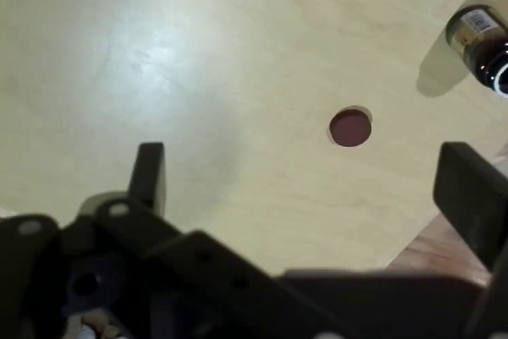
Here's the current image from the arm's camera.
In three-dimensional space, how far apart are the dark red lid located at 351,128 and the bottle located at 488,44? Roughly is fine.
15 cm.
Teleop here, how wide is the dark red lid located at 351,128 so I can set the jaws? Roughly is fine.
4 cm.
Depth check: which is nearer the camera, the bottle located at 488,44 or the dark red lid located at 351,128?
The bottle.
